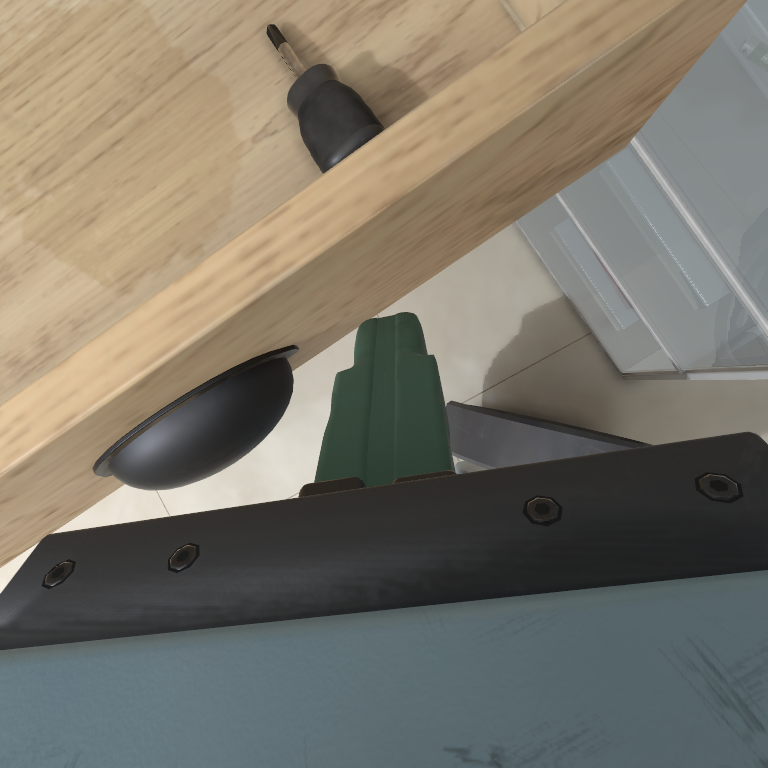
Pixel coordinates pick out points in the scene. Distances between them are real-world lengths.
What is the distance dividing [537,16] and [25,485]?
11.03 inches

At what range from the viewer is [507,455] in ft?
1.779

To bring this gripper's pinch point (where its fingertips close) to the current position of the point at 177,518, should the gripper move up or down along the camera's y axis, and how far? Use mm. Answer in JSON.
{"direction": "down", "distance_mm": 36}

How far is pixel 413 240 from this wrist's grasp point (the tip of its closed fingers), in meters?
0.038

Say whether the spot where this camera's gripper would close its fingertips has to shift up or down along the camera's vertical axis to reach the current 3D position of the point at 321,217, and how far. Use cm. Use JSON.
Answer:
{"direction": "up", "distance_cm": 3.0}

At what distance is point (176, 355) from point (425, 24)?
0.685ft

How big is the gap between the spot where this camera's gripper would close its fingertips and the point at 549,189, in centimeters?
12.1

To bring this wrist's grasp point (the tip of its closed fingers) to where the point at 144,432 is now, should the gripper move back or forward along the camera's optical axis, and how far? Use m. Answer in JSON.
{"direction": "forward", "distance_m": 0.019}

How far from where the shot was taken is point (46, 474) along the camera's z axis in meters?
0.155

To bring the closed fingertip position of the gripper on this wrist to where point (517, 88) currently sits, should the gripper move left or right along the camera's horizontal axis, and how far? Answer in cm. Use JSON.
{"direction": "right", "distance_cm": 3.1}

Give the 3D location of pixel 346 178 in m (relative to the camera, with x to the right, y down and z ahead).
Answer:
(-0.010, -0.055, 0.121)

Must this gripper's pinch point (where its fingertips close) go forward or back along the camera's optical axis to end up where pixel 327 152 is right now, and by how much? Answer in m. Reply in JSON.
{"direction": "forward", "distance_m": 0.045}

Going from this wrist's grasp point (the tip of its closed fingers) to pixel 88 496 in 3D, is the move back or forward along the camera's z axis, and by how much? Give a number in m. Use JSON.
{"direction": "forward", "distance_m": 0.074}

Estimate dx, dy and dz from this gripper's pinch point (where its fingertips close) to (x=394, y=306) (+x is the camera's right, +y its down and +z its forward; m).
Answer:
(0.017, -0.138, 0.735)

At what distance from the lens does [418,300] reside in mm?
882

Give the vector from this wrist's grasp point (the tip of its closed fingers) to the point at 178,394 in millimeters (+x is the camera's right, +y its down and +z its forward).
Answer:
(-76, 18, 9)

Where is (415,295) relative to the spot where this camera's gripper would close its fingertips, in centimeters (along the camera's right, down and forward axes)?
(5.8, -15.8, 73.0)

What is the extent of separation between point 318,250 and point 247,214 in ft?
0.434

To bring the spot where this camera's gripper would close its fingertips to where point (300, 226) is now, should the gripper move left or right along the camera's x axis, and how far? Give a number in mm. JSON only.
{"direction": "left", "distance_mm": 26}

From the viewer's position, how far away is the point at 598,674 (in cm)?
4.1
